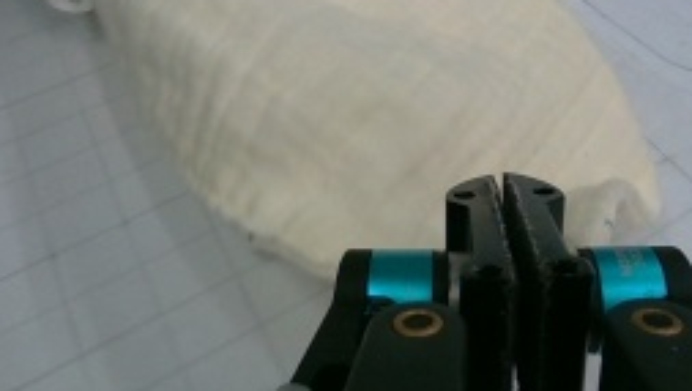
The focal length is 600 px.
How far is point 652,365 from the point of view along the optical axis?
0.06 metres

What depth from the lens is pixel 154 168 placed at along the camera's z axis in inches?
8.67

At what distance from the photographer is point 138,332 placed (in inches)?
7.23

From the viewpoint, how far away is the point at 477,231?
0.09 meters

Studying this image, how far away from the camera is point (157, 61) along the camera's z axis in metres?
0.22

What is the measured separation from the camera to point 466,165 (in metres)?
0.19

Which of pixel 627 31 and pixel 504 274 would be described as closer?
pixel 504 274

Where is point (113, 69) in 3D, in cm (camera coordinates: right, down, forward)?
(-9.1, -5.0, 25.5)

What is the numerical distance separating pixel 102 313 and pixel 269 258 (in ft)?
0.17

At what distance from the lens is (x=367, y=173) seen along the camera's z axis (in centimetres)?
19.5

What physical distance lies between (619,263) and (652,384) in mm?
25

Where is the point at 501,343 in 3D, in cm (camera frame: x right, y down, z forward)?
(2.1, 2.0, 7.7)

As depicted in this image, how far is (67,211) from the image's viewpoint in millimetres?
215

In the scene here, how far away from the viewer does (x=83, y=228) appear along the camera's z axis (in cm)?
20.9

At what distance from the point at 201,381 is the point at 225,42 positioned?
0.11 meters

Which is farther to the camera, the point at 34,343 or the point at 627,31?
the point at 627,31

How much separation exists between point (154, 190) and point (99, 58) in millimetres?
79

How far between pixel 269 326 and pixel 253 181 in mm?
51

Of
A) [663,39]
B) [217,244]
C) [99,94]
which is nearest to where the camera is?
[217,244]

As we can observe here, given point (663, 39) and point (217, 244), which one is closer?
point (217, 244)

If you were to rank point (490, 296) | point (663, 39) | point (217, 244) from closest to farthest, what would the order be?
1. point (490, 296)
2. point (217, 244)
3. point (663, 39)

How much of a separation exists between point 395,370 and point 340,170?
0.451ft

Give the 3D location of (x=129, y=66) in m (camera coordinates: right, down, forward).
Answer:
(-0.079, -0.048, 0.238)
